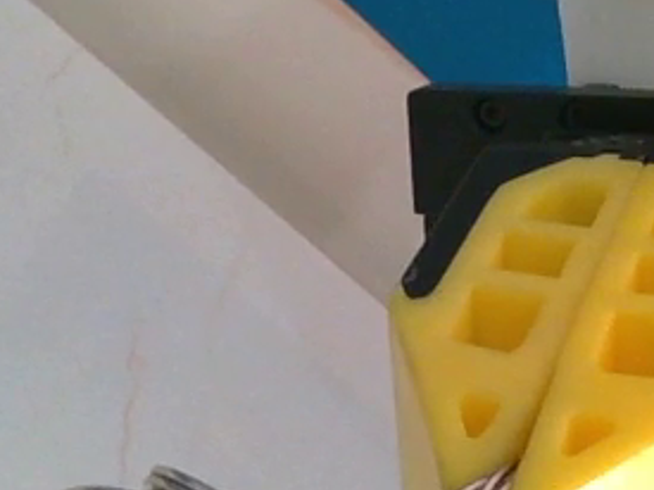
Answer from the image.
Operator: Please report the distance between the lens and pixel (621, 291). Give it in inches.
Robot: Approximately 4 in.
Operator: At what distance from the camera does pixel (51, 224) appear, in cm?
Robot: 54 cm.
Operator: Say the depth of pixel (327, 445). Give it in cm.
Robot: It's roughly 54 cm from the lens.
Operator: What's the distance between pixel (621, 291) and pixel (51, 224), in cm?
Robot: The distance is about 46 cm.
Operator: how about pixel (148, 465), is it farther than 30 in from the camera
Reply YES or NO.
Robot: NO
